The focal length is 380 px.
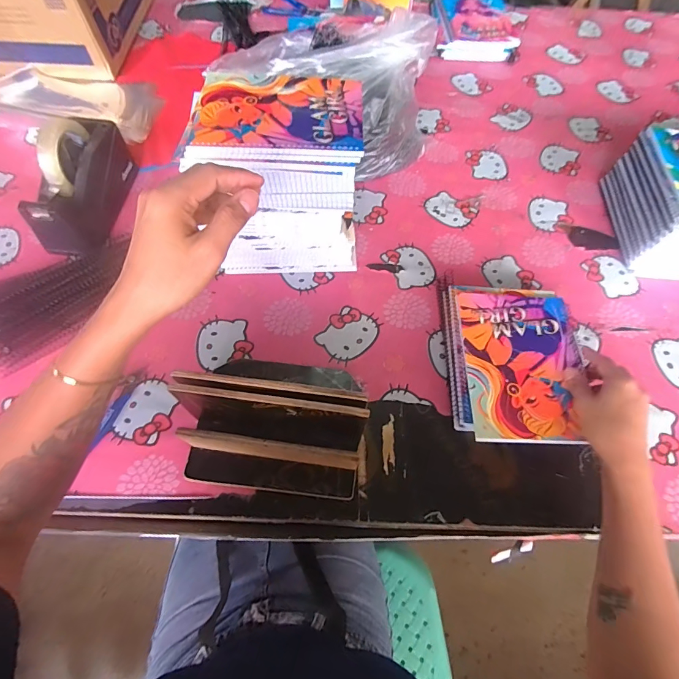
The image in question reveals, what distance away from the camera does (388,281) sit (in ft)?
1.930

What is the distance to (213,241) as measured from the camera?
0.922 ft

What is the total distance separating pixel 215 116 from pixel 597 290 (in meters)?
0.596

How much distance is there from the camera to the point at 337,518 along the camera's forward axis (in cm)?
43.4

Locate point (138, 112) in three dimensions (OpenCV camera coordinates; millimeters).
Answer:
(-399, -452, 765)

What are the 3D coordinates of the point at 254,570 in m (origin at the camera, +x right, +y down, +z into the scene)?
(-0.124, 0.337, 0.561)

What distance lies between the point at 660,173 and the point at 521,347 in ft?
1.143

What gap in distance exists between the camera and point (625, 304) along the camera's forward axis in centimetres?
58.7

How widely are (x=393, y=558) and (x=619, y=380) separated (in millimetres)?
465

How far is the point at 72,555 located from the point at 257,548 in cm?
95.8

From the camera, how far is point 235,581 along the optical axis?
55.4cm

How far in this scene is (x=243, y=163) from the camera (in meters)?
0.433

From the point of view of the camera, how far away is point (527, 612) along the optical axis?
1121mm

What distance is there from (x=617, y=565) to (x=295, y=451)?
12.72 inches

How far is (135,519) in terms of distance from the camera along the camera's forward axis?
44.3 cm

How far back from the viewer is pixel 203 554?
62.6cm

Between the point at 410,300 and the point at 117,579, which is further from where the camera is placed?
the point at 117,579

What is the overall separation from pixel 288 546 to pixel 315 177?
0.515 meters

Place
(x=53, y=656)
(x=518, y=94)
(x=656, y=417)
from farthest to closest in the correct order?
(x=53, y=656) > (x=518, y=94) > (x=656, y=417)

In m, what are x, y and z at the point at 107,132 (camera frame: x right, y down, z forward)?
(-0.360, -0.322, 0.596)

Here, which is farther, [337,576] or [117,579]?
[117,579]

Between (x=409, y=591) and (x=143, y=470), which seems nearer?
(x=143, y=470)

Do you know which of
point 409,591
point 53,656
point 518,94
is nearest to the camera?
point 409,591
